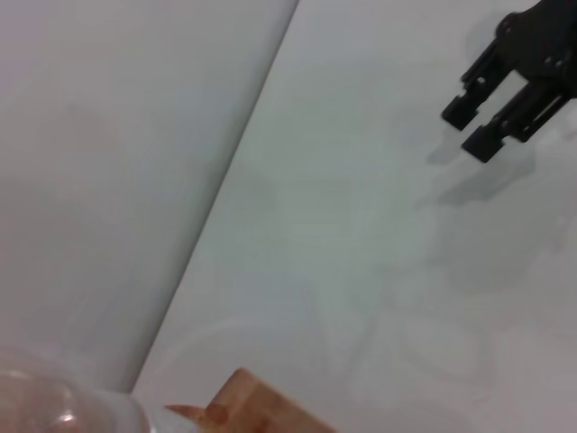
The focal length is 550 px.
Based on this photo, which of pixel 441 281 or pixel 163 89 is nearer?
pixel 441 281

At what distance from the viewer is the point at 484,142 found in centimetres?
31.6

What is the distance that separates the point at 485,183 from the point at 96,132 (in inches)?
10.42

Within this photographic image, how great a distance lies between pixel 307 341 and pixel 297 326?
0.047ft

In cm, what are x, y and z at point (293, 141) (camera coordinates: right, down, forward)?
(0.9, -6.7, 47.2)

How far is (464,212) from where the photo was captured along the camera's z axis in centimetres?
37.5

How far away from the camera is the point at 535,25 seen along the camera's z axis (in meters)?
0.28

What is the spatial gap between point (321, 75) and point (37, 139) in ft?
0.86

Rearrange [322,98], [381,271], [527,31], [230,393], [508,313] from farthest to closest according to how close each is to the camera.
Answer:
[322,98] > [381,271] > [508,313] > [527,31] > [230,393]

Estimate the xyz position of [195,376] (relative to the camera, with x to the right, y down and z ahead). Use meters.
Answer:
(-0.062, 0.113, 0.394)

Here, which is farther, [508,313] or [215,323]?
[215,323]

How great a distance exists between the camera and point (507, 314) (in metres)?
0.33

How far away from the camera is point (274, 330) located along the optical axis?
38.7 centimetres

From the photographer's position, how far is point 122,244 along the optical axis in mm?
392

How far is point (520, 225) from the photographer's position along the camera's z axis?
0.35 metres

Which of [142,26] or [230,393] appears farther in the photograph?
[142,26]

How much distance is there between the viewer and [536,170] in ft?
1.21

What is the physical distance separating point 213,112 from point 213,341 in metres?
0.19

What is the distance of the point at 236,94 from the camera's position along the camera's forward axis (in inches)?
19.34

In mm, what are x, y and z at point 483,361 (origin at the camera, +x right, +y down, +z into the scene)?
(117, 83, 323)

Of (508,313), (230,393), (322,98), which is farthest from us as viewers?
(322,98)

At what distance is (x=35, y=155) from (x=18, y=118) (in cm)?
2.3

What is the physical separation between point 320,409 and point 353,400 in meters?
0.02
